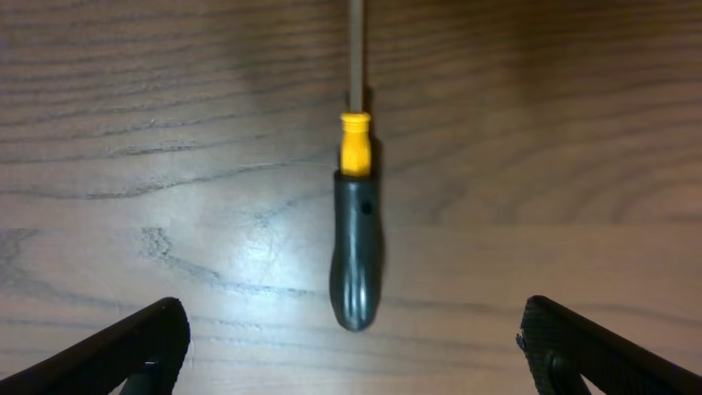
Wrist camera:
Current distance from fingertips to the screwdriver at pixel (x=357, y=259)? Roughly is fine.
5 centimeters away.

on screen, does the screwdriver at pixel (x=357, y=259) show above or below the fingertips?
In the shot, the screwdriver at pixel (x=357, y=259) is above the fingertips.

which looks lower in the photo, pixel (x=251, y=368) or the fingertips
Pixel (x=251, y=368) is lower in the photo.

